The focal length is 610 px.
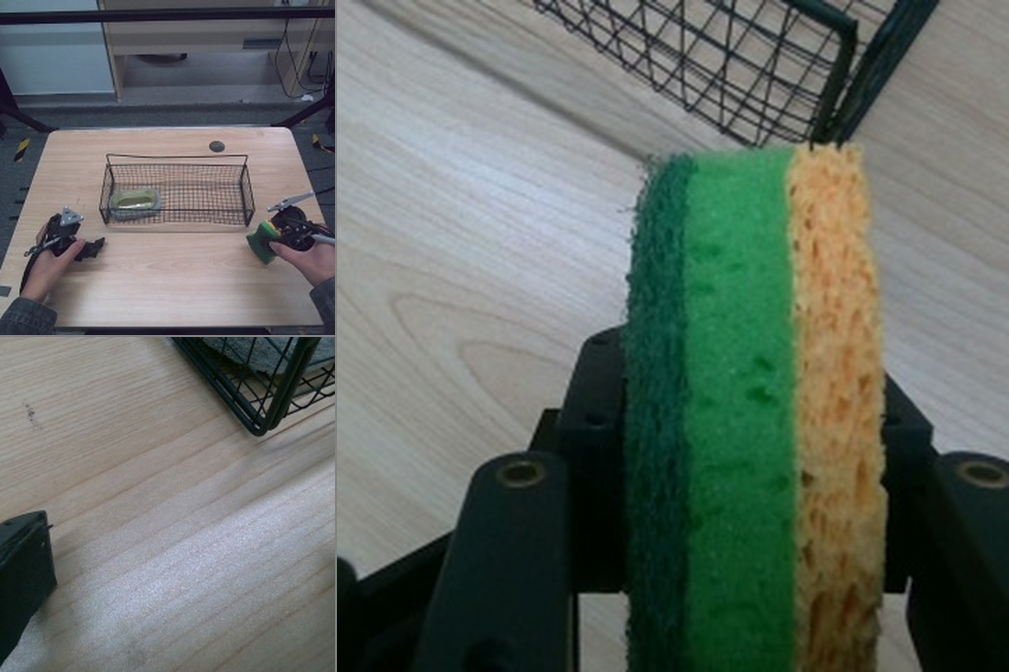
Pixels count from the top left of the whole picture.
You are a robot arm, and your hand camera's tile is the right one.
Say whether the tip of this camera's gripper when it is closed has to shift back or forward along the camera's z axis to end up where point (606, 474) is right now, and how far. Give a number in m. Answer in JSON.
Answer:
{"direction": "back", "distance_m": 0.033}

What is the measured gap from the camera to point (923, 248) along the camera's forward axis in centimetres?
19.0

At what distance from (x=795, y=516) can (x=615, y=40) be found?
0.190m

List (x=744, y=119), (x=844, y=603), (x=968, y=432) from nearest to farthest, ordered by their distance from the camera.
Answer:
(x=844, y=603) < (x=968, y=432) < (x=744, y=119)

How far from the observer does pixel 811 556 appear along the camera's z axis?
2.58 inches

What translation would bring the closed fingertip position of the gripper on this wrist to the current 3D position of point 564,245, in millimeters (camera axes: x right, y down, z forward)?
(-42, -38, 84)

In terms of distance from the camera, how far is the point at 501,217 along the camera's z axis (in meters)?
0.199

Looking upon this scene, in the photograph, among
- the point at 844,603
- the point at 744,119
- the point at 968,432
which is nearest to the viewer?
the point at 844,603

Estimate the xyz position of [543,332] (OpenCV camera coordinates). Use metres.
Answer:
(-0.041, -0.001, 0.191)

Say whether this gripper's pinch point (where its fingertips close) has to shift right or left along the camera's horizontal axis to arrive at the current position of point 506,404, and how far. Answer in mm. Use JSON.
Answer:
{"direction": "left", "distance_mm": 59}

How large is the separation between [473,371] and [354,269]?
2.11 inches

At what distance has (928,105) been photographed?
19.9 centimetres

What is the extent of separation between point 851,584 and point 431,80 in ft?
0.694

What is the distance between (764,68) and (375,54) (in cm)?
13.7

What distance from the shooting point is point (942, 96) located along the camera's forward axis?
0.653ft

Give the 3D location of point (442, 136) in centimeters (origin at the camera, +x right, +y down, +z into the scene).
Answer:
(-7.9, -6.8, 20.5)

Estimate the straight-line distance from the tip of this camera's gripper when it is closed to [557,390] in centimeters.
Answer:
8.7

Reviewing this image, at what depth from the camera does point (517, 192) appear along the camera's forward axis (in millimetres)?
200

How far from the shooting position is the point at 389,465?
0.611 ft

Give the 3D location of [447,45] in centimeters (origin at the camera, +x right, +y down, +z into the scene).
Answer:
(-7.9, -10.2, 21.1)

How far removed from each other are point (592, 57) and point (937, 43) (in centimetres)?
11.6

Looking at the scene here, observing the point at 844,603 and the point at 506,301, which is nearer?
the point at 844,603

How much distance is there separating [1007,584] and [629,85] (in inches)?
7.47

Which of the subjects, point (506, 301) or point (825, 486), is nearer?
point (825, 486)

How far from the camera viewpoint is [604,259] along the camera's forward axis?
0.639ft

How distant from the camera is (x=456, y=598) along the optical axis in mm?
54

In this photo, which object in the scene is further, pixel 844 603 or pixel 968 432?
pixel 968 432
